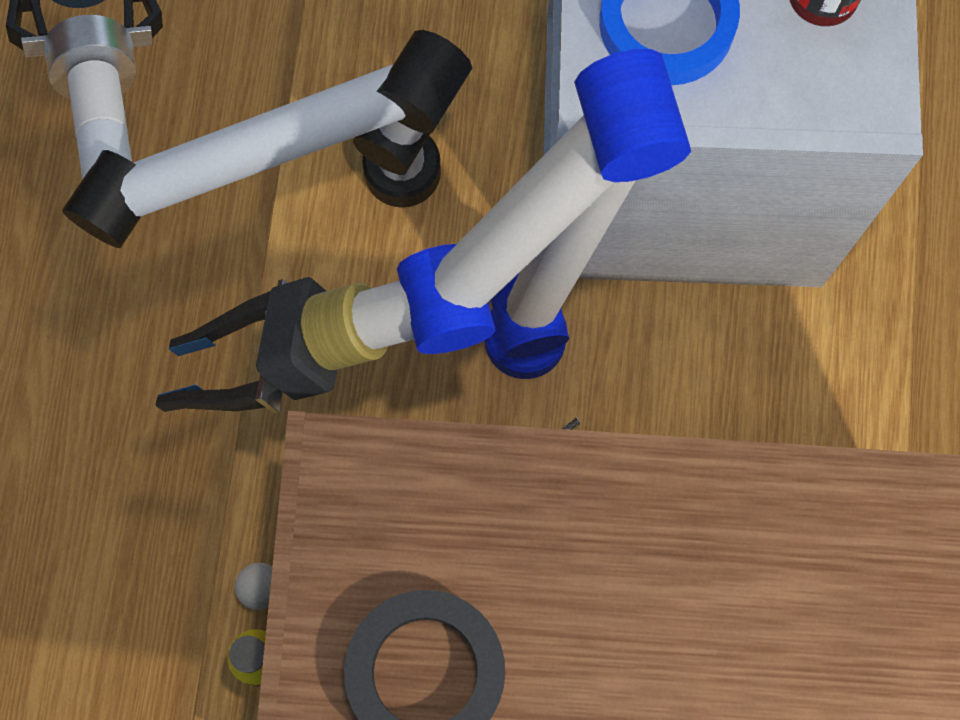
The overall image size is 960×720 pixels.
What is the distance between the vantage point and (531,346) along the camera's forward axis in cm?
133.1

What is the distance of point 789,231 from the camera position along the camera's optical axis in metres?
1.300

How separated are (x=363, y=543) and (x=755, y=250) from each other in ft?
1.567

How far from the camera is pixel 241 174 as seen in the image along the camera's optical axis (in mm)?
1258

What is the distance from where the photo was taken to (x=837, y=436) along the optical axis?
141.5cm

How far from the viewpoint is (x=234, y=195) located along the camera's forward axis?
7.368ft

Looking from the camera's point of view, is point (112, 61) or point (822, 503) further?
point (112, 61)

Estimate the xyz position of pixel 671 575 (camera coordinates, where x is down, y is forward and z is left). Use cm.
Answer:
(16.0, 110.7, -14.3)

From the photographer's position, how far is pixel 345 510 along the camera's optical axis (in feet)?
3.668

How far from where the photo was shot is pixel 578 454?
112.9cm

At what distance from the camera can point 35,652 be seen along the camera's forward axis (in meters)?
2.077

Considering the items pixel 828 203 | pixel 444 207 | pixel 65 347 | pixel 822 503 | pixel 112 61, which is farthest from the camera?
pixel 65 347

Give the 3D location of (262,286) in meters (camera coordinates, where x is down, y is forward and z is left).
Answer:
(-0.072, 1.451, 0.212)

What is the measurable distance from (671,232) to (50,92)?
4.310 ft

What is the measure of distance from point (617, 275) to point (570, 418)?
0.147m

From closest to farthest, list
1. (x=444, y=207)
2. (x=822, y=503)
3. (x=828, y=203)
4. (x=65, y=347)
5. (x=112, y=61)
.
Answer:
1. (x=822, y=503)
2. (x=828, y=203)
3. (x=112, y=61)
4. (x=444, y=207)
5. (x=65, y=347)

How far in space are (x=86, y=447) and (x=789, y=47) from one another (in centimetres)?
133.9

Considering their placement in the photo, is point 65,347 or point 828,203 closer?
point 828,203

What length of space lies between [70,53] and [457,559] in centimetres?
58.4

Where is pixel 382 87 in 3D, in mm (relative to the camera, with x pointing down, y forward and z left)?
(-223, 1217, 80)

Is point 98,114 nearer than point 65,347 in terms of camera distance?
Yes

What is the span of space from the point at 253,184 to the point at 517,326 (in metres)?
1.034

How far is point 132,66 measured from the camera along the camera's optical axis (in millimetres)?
1352
